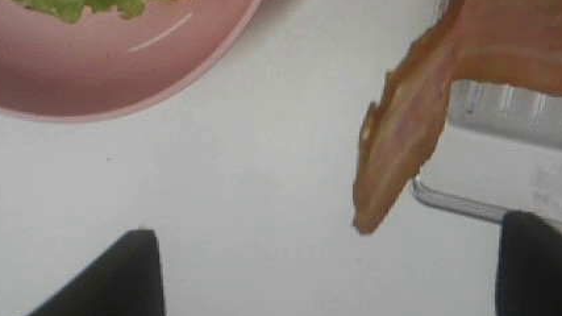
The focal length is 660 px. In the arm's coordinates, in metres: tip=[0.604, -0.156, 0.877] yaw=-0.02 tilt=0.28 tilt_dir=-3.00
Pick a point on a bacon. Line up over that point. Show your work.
Bacon: at (523, 23)
Where the gripper would land: (358, 167)
Offset right in the picture ~ 0.036 m
Offset up in the picture ~ 0.018 m
Picture right, in the arm's axes = (cos(yaw), sin(yaw)) = (cos(-0.02), sin(-0.02)) = (1.000, -0.020)
Picture up, in the arm's axes = (-sin(yaw), cos(yaw)) = (0.020, 1.000)
Move = offset right * picture right + offset up * picture up = 0.036 * (1.000, -0.020) + 0.018 * (0.020, 1.000) = (0.036, 0.017) m
Goal = tip + move = (0.604, -0.156) + (0.036, 0.017) = (0.640, -0.139) m
Distance to move = sqrt(0.036**2 + 0.017**2) = 0.040 m
Lined up before the move (within 0.02 m)? 0.040 >= 0.02, so no
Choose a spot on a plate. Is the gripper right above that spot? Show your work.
Plate: at (11, 58)
Where the gripper would land: (358, 167)
Offset right in the picture ~ -0.156 m
Offset up in the picture ~ -0.015 m (measured parallel to the ground, though from here the point appears above the landing spot)
Picture right, in the arm's axes = (cos(yaw), sin(yaw)) = (cos(-0.02), sin(-0.02)) = (1.000, -0.020)
Picture up, in the arm's axes = (-sin(yaw), cos(yaw)) = (0.020, 1.000)
Move = offset right * picture right + offset up * picture up = -0.156 * (1.000, -0.020) + (-0.015) * (0.020, 1.000) = (-0.156, -0.012) m
Goal = tip + move = (0.604, -0.156) + (-0.156, -0.012) = (0.448, -0.168) m
Distance to move = sqrt((-0.156)**2 + (-0.012)**2) = 0.156 m
Lined up (within 0.02 m)? 0.156 >= 0.02, so no
